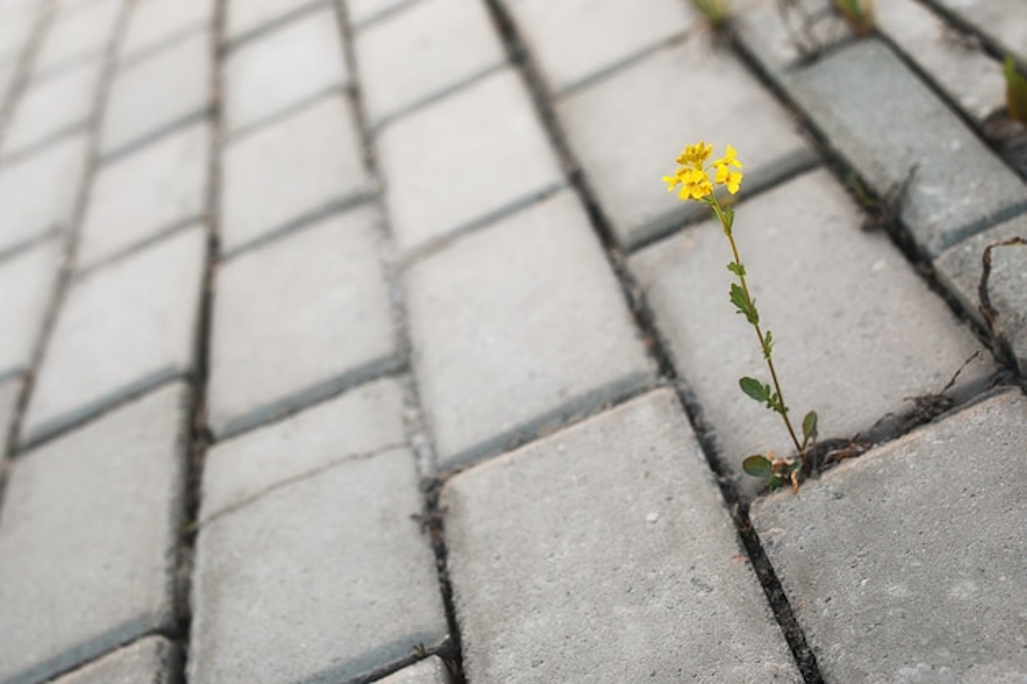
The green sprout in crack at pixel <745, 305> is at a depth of 0.611 metres.
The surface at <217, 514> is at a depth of 0.735 metres.
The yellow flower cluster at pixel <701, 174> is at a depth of 0.606 metres.
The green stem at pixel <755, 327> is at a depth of 0.628 metres.
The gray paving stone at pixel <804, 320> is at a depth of 0.700 metres.
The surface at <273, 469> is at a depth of 0.746 metres.
